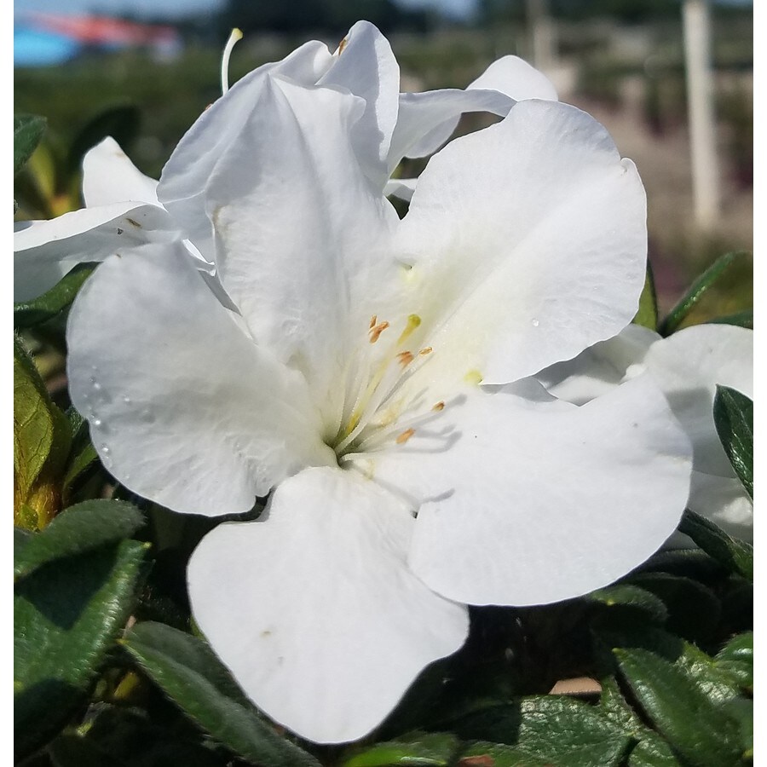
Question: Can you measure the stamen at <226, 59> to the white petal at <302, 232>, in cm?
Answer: About 4.6 cm

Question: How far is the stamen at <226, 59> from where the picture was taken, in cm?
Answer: About 19.0 cm

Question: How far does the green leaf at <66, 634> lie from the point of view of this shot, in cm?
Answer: About 14.1 cm

